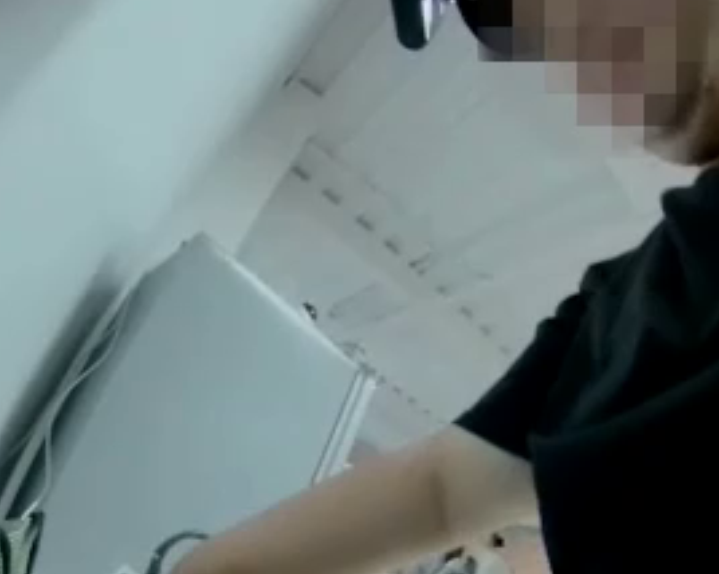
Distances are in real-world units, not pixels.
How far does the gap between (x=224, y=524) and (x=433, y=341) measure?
2845 millimetres

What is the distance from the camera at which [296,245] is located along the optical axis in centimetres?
296.8

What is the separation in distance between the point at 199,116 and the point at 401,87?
1.29 meters

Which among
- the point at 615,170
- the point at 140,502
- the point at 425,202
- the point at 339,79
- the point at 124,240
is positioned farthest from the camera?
the point at 425,202

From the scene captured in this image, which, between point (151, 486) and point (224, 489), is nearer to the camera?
point (151, 486)

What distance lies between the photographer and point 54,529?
0.41 m

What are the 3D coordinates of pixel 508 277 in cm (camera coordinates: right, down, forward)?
(89.1, -8.0, 252.3)

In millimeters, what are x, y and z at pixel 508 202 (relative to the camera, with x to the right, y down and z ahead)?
(748, -443, 2150)

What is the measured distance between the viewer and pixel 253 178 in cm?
161.3

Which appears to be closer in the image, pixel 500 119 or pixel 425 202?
pixel 500 119

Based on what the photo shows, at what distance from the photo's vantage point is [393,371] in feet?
13.05

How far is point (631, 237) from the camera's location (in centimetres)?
200.1

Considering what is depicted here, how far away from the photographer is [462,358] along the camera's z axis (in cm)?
337.6

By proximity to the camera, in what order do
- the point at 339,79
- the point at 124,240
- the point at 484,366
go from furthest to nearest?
the point at 484,366 > the point at 339,79 > the point at 124,240

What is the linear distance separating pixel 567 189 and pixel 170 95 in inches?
73.88

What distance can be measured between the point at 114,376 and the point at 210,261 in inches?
10.89

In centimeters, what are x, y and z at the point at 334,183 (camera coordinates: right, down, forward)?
(-13.6, -59.6, 243.1)

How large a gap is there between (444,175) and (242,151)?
1025mm

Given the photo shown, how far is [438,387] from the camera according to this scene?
3892 millimetres

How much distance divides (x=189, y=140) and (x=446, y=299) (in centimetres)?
224.3

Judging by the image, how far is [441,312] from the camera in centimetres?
283.3

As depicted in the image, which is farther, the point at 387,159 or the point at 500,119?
the point at 387,159

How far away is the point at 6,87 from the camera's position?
0.21 meters
